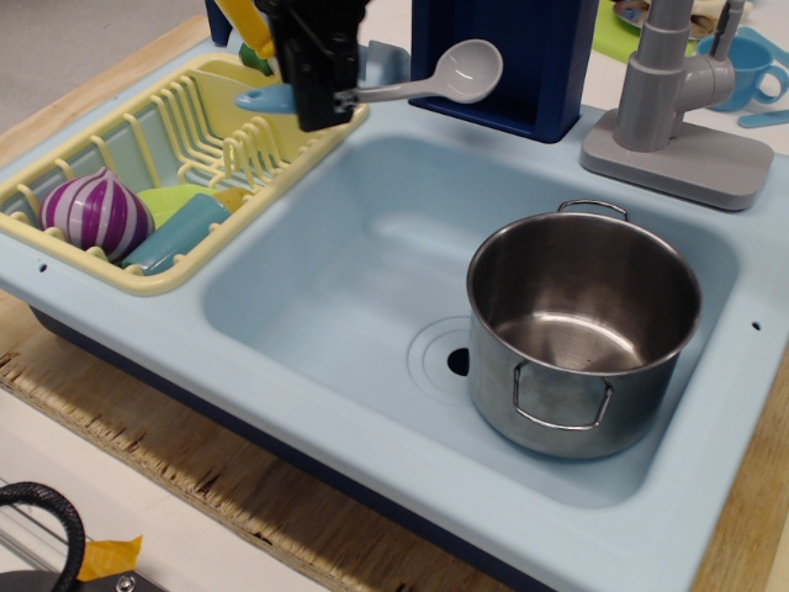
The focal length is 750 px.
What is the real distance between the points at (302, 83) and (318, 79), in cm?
0.7
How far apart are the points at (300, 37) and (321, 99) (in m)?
0.028
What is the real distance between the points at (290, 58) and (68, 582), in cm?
22.0
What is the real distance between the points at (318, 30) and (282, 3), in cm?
2.8
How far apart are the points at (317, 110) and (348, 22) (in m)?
0.055
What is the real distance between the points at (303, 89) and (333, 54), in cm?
3.9
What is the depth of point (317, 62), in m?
0.314
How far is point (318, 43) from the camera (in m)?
0.293
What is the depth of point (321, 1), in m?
0.307
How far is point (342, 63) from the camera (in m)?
0.294
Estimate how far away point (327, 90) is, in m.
0.311
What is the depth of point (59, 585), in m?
0.263
